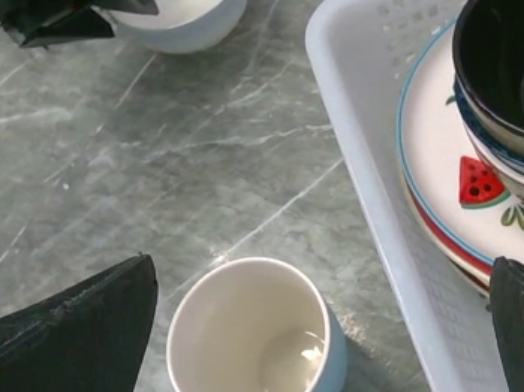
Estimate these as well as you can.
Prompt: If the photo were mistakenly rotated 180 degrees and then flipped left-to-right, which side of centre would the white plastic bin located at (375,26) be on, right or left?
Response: Right.

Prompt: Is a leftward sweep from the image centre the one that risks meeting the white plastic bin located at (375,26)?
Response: No.

